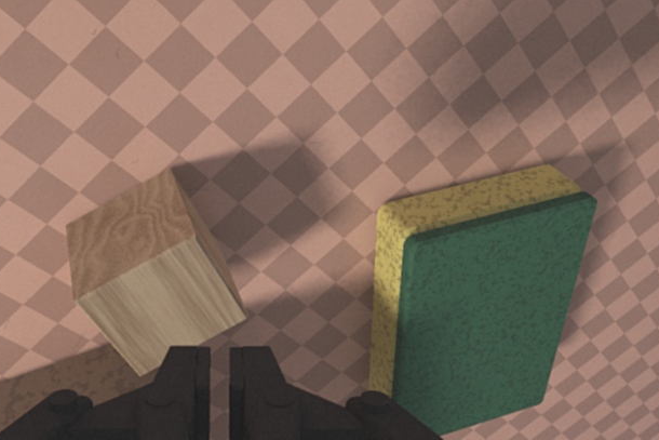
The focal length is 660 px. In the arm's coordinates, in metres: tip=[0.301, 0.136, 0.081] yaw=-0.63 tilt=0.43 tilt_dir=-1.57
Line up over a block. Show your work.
Block: at (151, 272)
Going straight down, the gripper lands at: (178, 262)
Error right in the image ≈ -0.006 m
Error up in the image ≈ -0.002 m
Image right, in the arm's axes = (cos(yaw), sin(yaw)) = (cos(-0.63), sin(-0.63)) = (0.808, -0.589)
Image up, in the arm's axes = (-sin(yaw), cos(yaw)) = (0.589, 0.808)
Move = error right * image right + error up * image up = -0.006 * (0.808, -0.589) + (-0.002) * (0.589, 0.808) = (-0.006, 0.002) m
Target = tip + move = (0.301, 0.136) + (-0.006, 0.002) = (0.295, 0.138) m
Length of the move = sqrt((-0.006)^2 + 0.002^2) = 0.006 m
Lined up before moving (within 0.02 m)? 0.006 < 0.02, so yes
